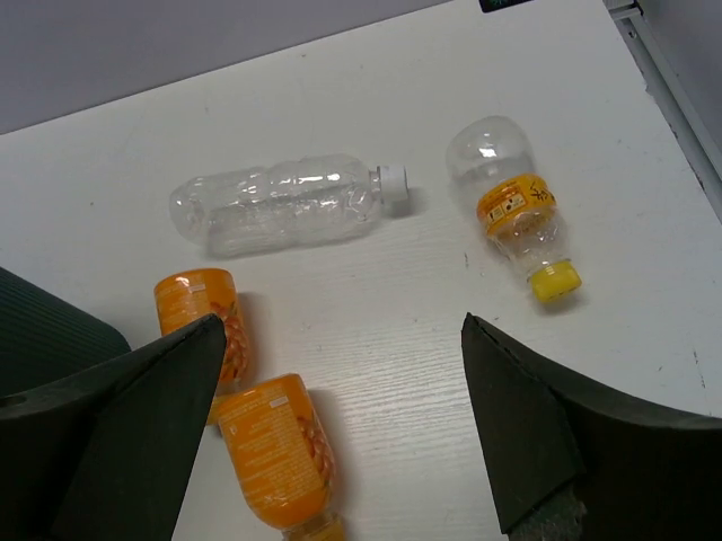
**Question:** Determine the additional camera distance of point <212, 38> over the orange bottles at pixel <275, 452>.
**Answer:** 24.5 cm

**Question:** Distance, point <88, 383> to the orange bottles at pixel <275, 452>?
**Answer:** 20.8 cm

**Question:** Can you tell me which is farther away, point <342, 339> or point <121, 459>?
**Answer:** Point <342, 339>

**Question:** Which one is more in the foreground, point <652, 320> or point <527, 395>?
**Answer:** Point <527, 395>

